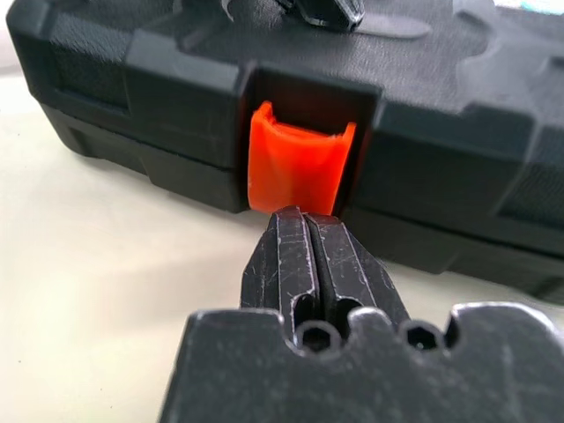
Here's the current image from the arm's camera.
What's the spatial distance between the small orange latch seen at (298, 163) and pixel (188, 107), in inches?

I get 1.5 inches.

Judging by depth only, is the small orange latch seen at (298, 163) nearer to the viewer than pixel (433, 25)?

Yes

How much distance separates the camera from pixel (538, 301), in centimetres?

Its depth is about 11.6 centimetres.

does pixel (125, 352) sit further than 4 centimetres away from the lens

Yes

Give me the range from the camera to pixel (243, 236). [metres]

Pixel (243, 236) sits about 0.129 metres away.

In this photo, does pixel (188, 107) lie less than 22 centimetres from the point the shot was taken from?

Yes

